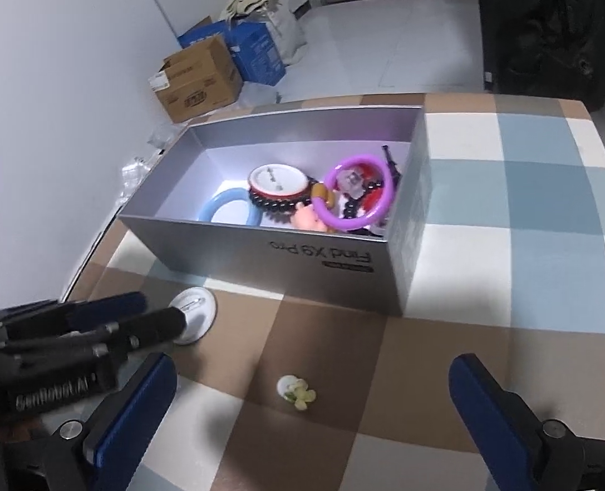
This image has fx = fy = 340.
At what distance from the camera does the point at (550,421) appear? Measure in millimetres. Reply in plain English.
The estimated depth of the point at (550,421) from the camera is 61mm.
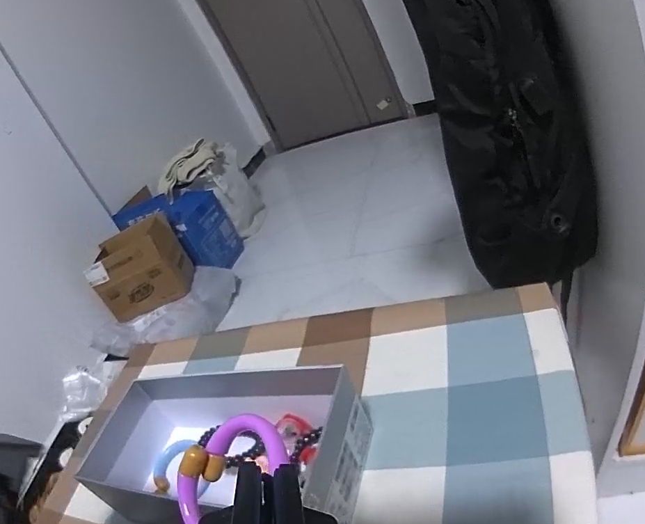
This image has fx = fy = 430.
At what distance from the camera does the point at (171,105) appear? Measure in millimetres. Reply in plain English.
The estimated depth of the point at (171,105) from the camera is 1885mm.
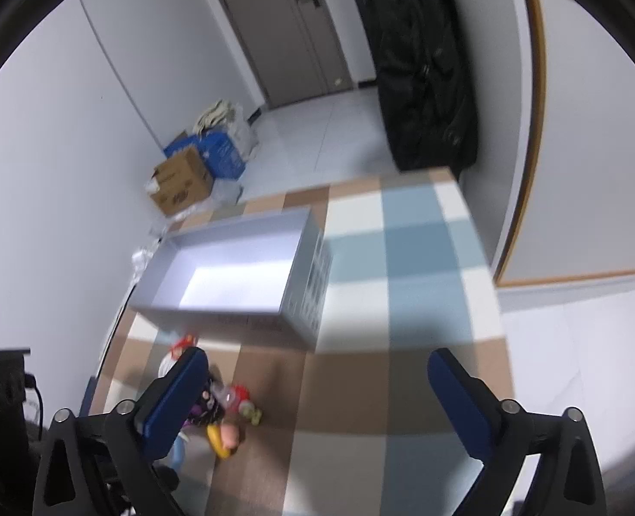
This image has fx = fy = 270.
At what distance from the camera does the point at (274,322) appear? Measure in millimetres. Reply in plain English.
The estimated depth of the point at (274,322) from the camera is 164mm.
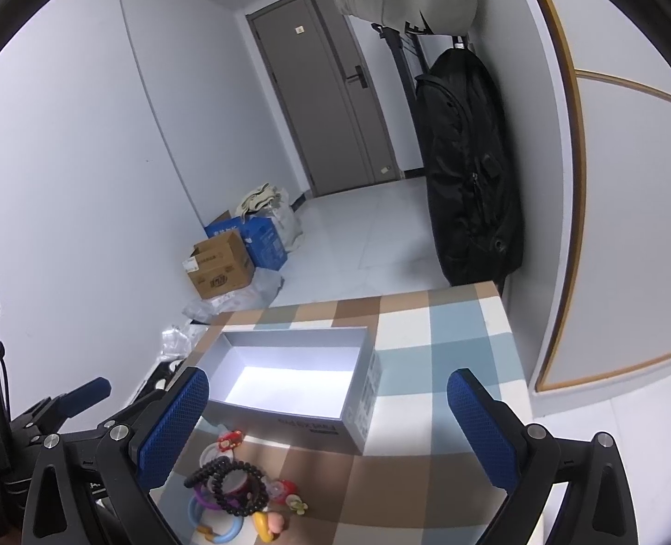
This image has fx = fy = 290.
At what distance from the camera does the point at (315,266) appear? Measure in millimetres. Reply in plain English.
The estimated depth of the point at (315,266) from the camera is 1464mm.
